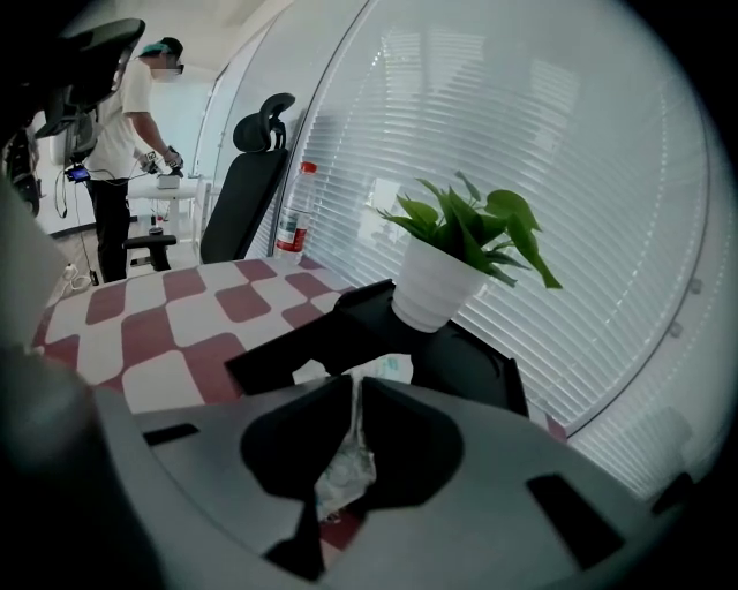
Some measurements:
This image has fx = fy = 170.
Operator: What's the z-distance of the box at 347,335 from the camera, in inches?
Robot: Approximately 7.7 inches.
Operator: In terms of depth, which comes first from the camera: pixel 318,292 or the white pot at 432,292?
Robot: The white pot at 432,292.
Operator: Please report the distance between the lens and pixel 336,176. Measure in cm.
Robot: Approximately 43.9 centimetres.
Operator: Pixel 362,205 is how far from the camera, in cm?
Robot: Approximately 41.9 centimetres.
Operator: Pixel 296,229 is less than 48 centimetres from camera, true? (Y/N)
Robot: Y.
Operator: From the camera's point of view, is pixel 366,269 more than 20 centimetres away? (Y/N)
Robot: Y.
